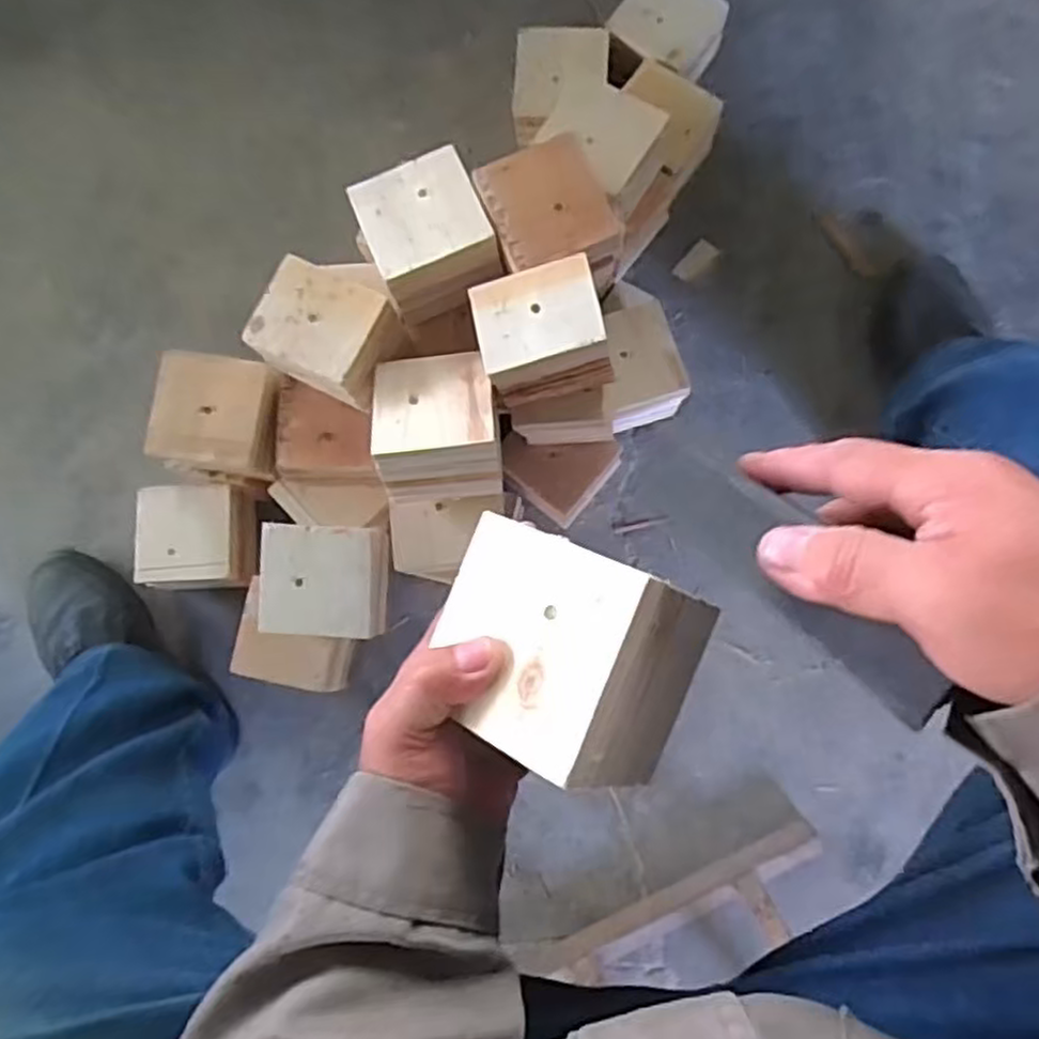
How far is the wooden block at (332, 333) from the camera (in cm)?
62.6
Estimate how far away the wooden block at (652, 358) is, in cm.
75.8
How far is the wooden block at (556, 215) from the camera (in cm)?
62.2
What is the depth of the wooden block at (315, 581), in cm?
67.2
